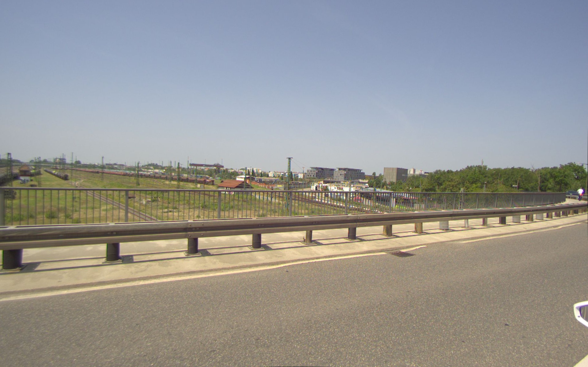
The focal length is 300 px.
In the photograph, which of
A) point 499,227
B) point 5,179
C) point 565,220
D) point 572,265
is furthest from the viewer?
point 5,179

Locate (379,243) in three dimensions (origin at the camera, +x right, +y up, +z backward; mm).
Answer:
(2046, -1366, -7408)

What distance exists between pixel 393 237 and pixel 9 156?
223 ft

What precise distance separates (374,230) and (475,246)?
2.59 meters

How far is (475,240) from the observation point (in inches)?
335

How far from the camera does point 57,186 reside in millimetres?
6897

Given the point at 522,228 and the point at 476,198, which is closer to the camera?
the point at 522,228

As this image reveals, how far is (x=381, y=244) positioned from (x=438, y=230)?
10.1ft

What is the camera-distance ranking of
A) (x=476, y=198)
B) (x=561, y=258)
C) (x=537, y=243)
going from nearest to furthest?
(x=561, y=258)
(x=537, y=243)
(x=476, y=198)

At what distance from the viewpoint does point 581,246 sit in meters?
7.95

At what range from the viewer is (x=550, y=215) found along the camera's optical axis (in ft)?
49.6

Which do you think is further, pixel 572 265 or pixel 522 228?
pixel 522 228

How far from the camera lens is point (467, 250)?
24.4 feet

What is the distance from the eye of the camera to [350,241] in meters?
7.38

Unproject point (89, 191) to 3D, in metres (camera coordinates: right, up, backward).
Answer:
(-4.93, -0.13, -7.21)

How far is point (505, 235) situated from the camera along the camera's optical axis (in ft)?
31.2

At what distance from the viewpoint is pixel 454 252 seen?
7061mm

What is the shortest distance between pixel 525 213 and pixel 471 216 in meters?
5.39

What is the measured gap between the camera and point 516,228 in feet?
35.8

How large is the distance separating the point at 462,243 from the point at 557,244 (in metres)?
2.60

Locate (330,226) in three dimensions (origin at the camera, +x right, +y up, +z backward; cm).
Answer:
(80, -92, -708)

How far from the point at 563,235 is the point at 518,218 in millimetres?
3568

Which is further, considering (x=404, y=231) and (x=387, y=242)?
(x=404, y=231)
